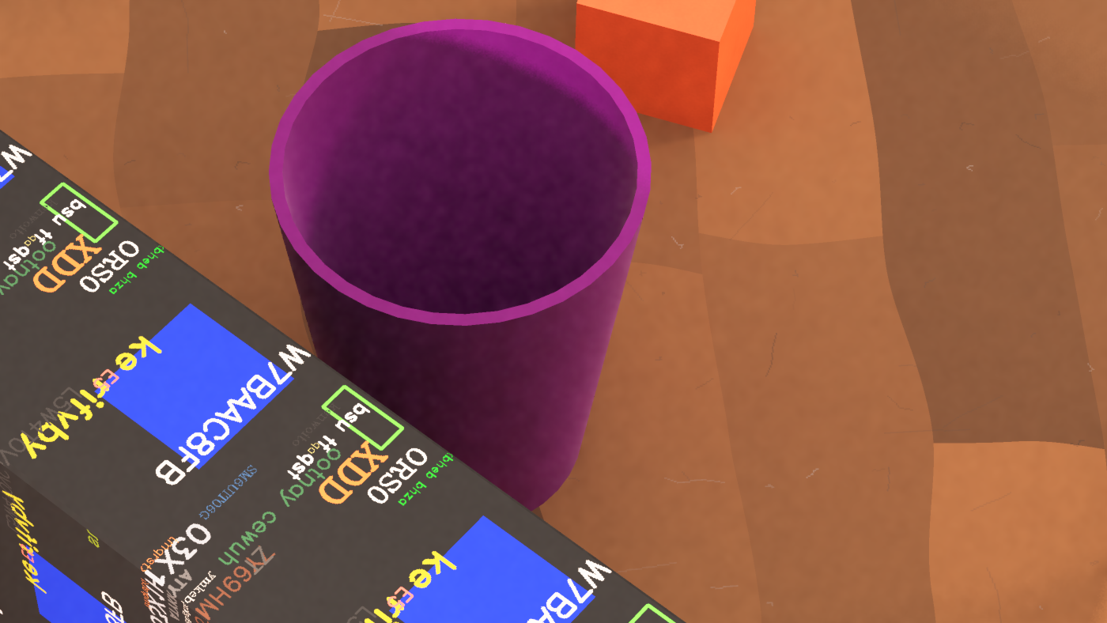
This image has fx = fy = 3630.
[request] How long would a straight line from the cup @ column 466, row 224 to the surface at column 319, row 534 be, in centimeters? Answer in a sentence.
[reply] A straight line from the cup @ column 466, row 224 to the surface at column 319, row 534 would be 21.9 cm long.
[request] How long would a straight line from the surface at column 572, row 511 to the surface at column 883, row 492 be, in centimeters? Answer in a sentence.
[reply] A straight line from the surface at column 572, row 511 to the surface at column 883, row 492 would be 7.6 cm long.
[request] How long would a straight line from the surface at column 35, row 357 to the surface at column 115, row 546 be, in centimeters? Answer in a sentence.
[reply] A straight line from the surface at column 35, row 357 to the surface at column 115, row 546 would be 4.4 cm long.
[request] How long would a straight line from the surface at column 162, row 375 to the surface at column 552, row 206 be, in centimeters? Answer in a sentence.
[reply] A straight line from the surface at column 162, row 375 to the surface at column 552, row 206 would be 19.3 cm long.
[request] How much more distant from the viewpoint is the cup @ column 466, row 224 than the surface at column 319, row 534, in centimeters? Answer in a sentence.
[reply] The depth gap between the surface at column 319, row 534 and the farther cup @ column 466, row 224 is 20.9 cm.
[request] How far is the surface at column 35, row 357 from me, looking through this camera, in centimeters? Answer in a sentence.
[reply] Along the camera's viewing axis, the surface at column 35, row 357 is 68.1 cm out.
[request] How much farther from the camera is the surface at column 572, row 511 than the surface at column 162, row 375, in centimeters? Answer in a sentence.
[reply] From the camera, the surface at column 572, row 511 is more distant than the surface at column 162, row 375 by 19.3 cm.
